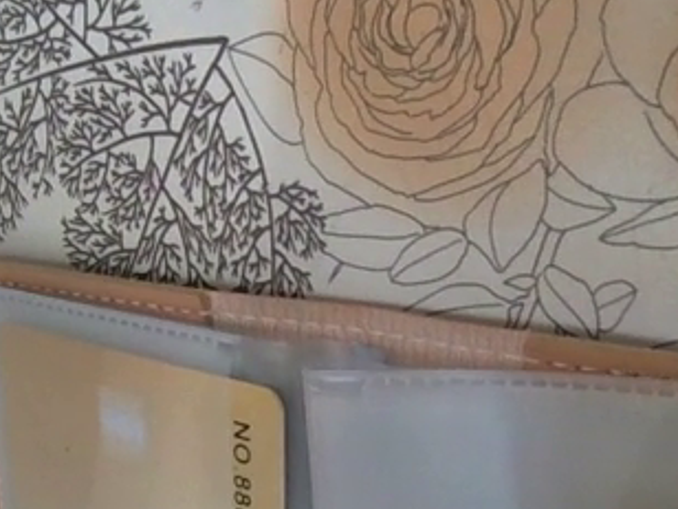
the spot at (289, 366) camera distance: 10.7 centimeters
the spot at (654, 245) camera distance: 8.6 centimeters
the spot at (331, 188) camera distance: 10.8 centimeters
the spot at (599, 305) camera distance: 8.9 centimeters
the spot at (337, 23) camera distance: 10.5 centimeters
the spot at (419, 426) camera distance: 9.8 centimeters
